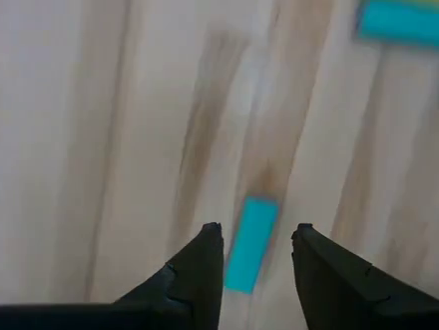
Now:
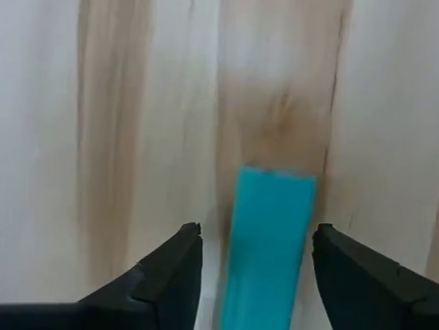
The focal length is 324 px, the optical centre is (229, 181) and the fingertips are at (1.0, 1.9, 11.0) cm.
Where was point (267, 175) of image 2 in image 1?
[257, 202]
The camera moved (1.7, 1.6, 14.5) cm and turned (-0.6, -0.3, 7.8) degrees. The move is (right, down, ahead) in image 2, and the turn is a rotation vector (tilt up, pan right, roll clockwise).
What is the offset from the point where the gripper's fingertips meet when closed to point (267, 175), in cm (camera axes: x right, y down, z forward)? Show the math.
Match in image 1: (257, 202)
Lens distortion: small, but the parallax is too slight for a reliable depth
Depth ≈ 9.8 cm
Right of the camera = (x - centre x) × depth / focal length = (267 - 229) × 9.8 / 324 = 1.1 cm
Down from the camera = (y - centre y) × depth / focal length = (175 - 181) × 9.8 / 324 = -0.2 cm
Offset = (right, down, depth) - fingertips = (1.1, -0.2, 9.8) - (1.0, 1.9, 11.0) = (0.1, -2.1, -1.2) cm
Would the fingertips close on that exact spot? no
